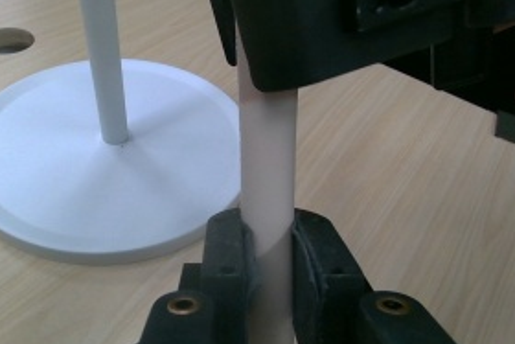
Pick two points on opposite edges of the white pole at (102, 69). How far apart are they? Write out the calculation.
Actual size ≈ 1.8 cm
Edge pixels: (92, 71), (121, 67)
Apparent size = √((121 − 92)² + (71 − 67)²) = 29 px
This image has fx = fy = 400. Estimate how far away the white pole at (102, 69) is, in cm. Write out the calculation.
Depth = focal length × actual size ÷ apparent size = 400 × 1.8 ÷ 29 = 24.8 cm
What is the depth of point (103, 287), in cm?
23.0
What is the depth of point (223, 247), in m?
0.08
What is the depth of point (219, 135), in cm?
30.7
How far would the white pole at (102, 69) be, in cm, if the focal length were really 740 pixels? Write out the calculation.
Depth = focal length × actual size ÷ apparent size = 740 × 1.8 ÷ 29 = 45.9 cm
